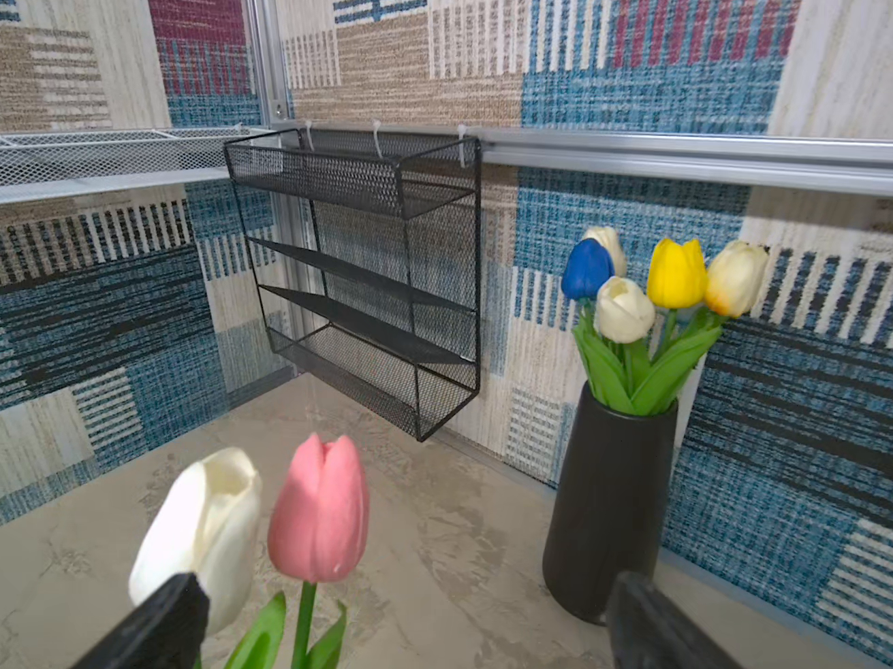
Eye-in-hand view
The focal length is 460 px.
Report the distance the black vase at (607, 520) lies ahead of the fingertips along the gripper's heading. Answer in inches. 8.5
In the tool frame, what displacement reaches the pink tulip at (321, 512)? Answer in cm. 2.7 to the left, 2.7 down, 5.1 forward
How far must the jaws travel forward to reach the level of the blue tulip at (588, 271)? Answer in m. 0.250
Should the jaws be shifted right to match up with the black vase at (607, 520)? yep
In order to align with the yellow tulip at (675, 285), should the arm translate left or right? right
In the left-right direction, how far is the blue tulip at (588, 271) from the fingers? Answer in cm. 13.2 to the right
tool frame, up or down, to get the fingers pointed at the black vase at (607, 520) down
